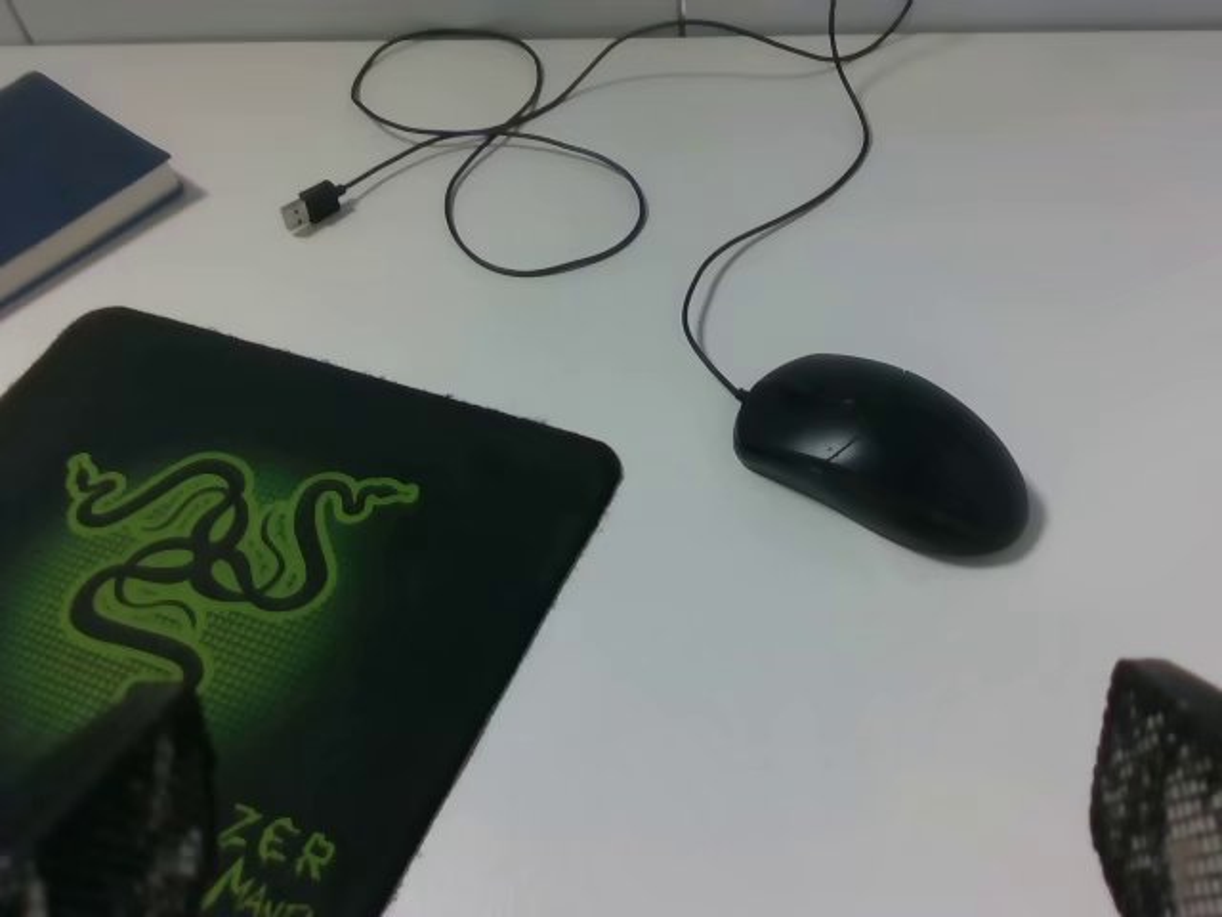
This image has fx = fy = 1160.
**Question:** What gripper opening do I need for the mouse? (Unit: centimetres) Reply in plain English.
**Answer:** About 5.8 cm.

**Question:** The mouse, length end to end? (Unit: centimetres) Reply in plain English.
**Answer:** About 11.1 cm.

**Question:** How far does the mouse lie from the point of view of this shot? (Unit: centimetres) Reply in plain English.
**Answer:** It's 41.4 cm away.

